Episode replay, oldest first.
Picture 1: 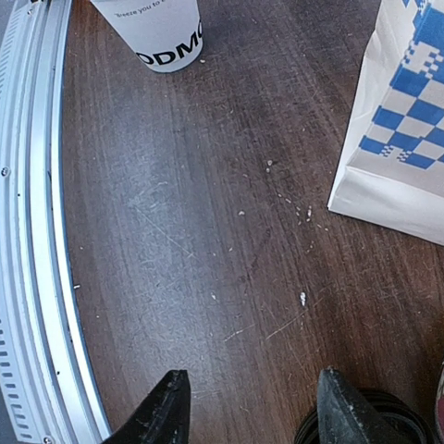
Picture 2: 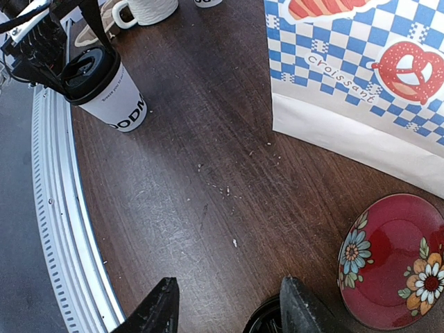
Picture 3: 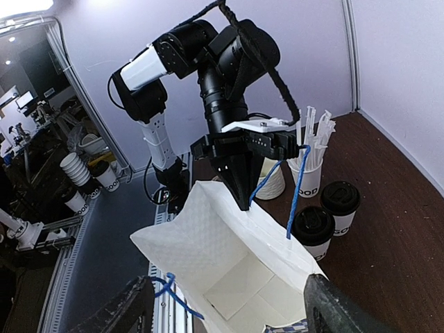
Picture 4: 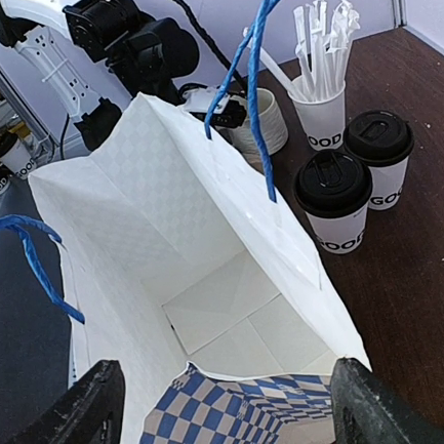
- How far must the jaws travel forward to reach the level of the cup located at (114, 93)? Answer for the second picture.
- Roughly 20.9 centimeters.
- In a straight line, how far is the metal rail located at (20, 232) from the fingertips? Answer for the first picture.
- Close to 27.3 centimeters.
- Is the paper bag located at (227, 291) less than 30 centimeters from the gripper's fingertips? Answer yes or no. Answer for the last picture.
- no
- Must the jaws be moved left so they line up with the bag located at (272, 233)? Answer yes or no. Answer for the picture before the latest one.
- no
